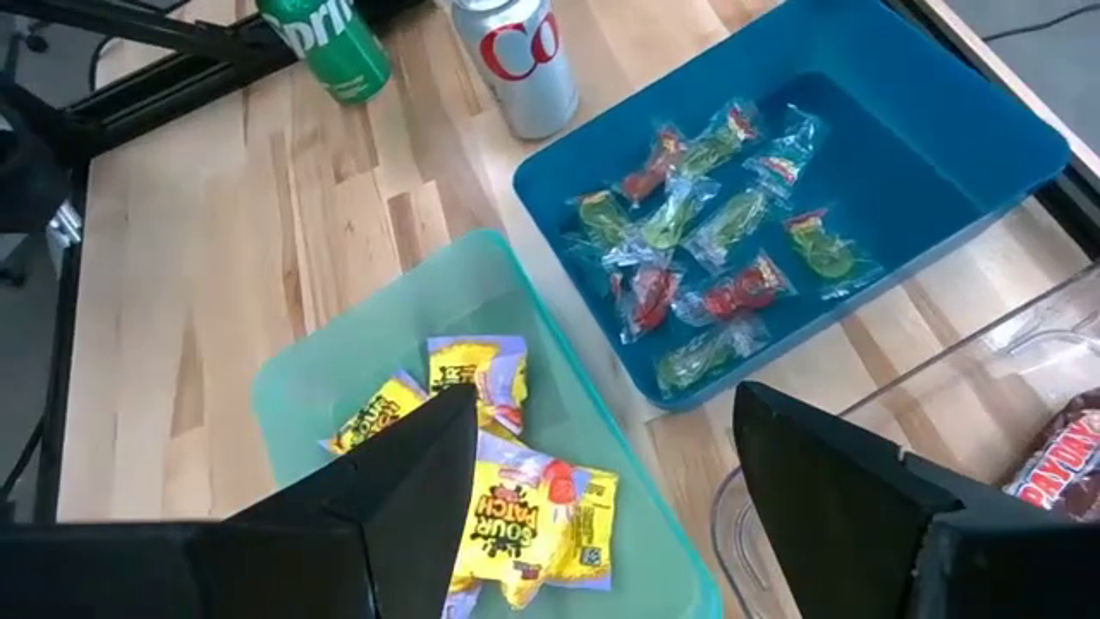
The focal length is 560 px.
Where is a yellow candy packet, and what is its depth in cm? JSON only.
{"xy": [399, 398], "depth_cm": 37.2}
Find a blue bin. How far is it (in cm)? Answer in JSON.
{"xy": [937, 153], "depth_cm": 35.6}
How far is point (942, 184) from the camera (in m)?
0.35
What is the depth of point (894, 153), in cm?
37.0
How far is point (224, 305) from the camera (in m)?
0.47
